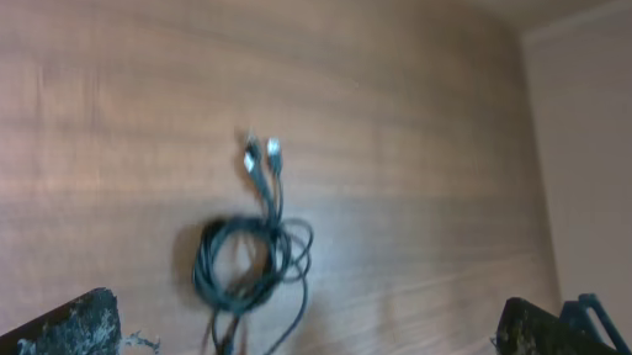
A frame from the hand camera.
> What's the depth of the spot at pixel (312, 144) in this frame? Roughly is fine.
Around 0.45 meters.
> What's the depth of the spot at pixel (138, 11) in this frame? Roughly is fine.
Around 0.34 meters.
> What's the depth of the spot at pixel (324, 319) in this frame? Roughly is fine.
Around 0.43 meters.
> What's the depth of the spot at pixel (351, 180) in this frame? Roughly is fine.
Around 0.48 meters.
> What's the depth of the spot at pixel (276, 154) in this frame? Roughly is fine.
Around 0.41 meters.
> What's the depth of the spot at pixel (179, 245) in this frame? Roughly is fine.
Around 0.33 meters.
